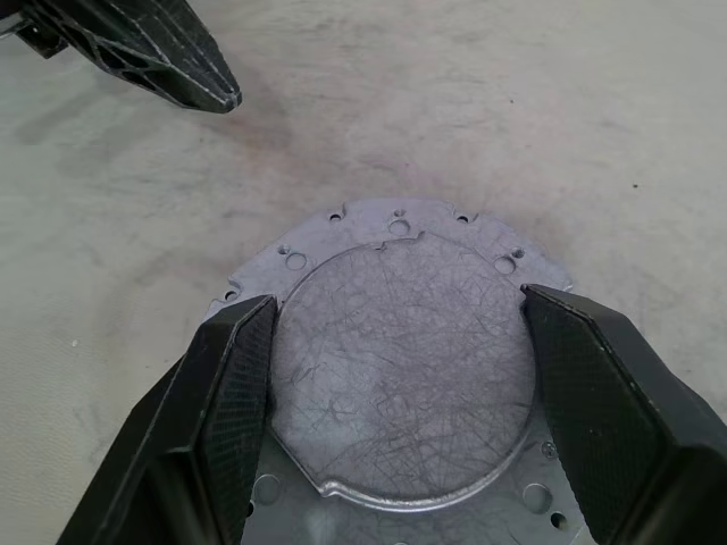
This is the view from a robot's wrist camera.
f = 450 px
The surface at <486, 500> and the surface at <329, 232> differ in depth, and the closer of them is the surface at <486, 500>.
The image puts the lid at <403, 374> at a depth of 93mm.
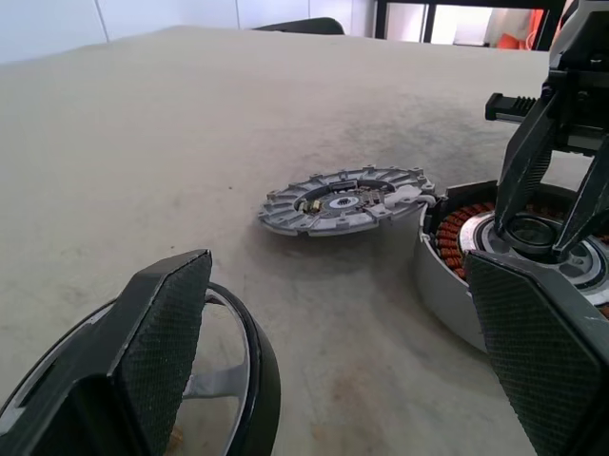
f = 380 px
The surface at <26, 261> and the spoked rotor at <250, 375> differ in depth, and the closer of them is the spoked rotor at <250, 375>.
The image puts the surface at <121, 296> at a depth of 70mm.
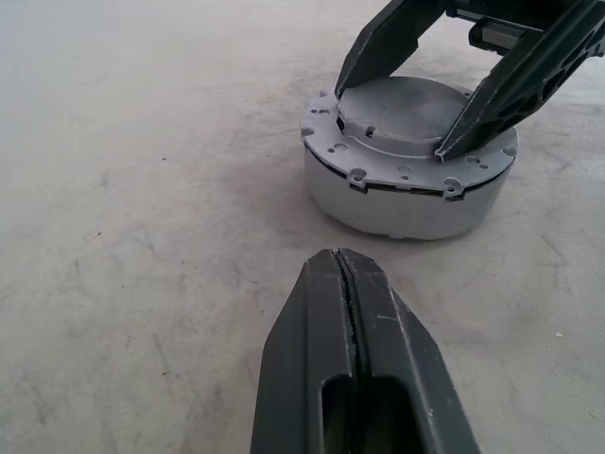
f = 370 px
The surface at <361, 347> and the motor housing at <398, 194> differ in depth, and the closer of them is the surface at <361, 347>.
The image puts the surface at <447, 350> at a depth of 107mm.
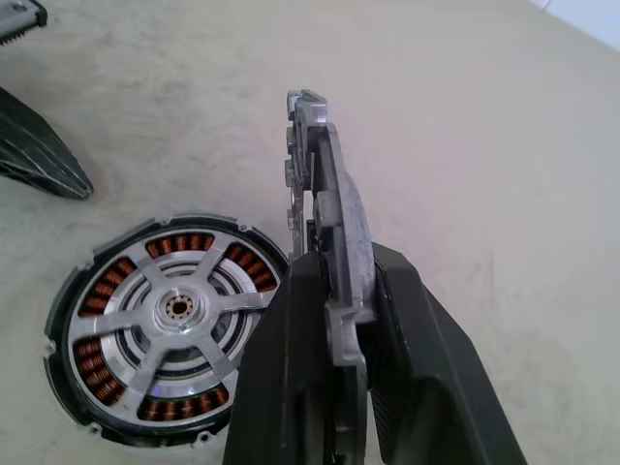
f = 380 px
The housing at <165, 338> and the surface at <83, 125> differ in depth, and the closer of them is the housing at <165, 338>.
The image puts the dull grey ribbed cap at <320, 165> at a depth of 91mm.
